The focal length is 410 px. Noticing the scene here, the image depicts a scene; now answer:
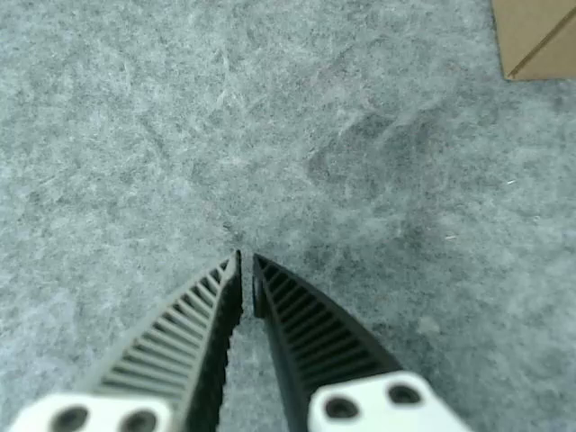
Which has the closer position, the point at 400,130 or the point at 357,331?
the point at 357,331

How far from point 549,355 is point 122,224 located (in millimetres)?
158

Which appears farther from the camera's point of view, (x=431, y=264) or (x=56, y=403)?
(x=431, y=264)

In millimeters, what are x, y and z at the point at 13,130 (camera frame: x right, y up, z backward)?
(-109, 36, -162)

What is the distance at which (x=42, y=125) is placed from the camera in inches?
6.38

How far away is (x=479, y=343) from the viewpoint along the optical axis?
5.51 inches

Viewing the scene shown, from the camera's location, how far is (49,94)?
0.540 ft

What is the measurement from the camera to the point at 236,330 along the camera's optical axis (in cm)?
14.3

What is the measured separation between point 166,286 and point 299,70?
0.321 ft

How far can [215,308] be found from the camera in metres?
0.105

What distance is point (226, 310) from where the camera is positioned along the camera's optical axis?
0.111 metres

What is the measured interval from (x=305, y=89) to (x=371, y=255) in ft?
0.229

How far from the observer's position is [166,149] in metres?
0.158

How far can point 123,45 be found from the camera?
168mm

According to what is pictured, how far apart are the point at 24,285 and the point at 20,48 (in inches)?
3.90

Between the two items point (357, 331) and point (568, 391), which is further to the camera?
point (568, 391)

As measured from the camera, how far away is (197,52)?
6.52 inches

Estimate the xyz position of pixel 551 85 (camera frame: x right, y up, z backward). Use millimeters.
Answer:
(103, 53, -158)

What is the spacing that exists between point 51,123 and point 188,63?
5.9 centimetres

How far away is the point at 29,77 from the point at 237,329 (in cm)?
13.3

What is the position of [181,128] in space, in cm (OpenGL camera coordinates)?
(-4.2, 3.6, -15.9)
